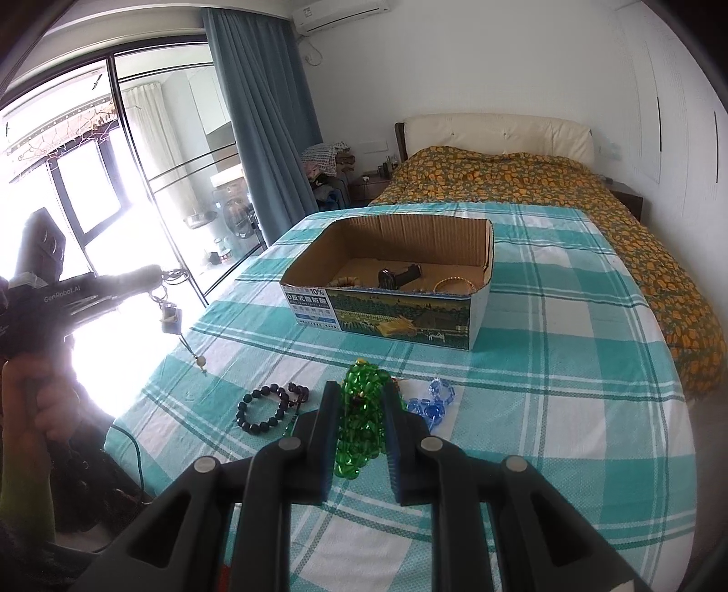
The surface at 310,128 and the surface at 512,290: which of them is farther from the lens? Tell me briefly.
Looks like the surface at 310,128.

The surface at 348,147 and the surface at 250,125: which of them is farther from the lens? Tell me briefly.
Looks like the surface at 348,147.

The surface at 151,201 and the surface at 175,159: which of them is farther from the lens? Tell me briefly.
Looks like the surface at 175,159.

